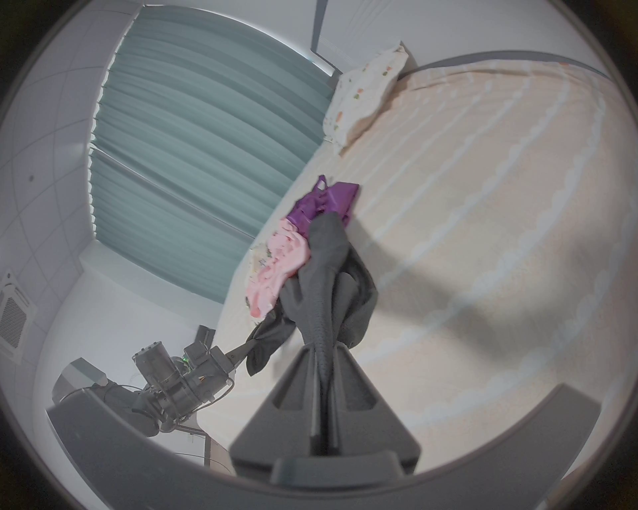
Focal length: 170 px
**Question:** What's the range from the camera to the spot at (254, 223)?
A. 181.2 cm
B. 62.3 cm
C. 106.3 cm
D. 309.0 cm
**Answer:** A. 181.2 cm

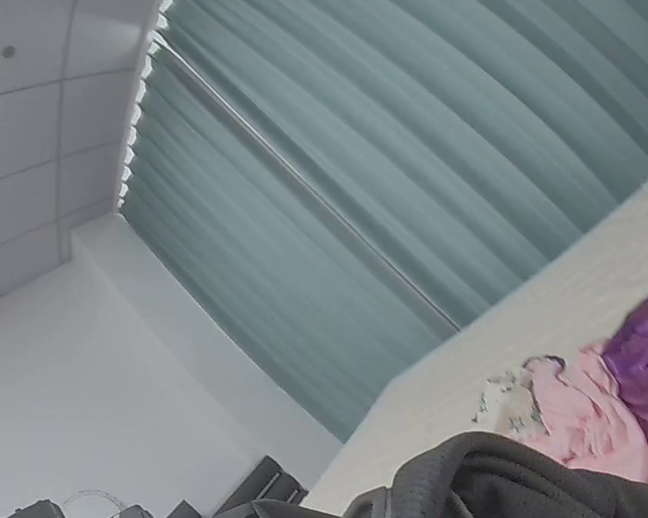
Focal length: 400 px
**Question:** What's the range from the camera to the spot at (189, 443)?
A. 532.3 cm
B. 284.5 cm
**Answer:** B. 284.5 cm

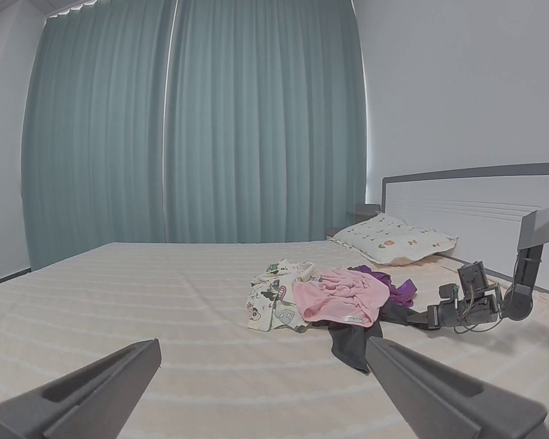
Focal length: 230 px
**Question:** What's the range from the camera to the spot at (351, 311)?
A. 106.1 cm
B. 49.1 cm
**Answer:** B. 49.1 cm

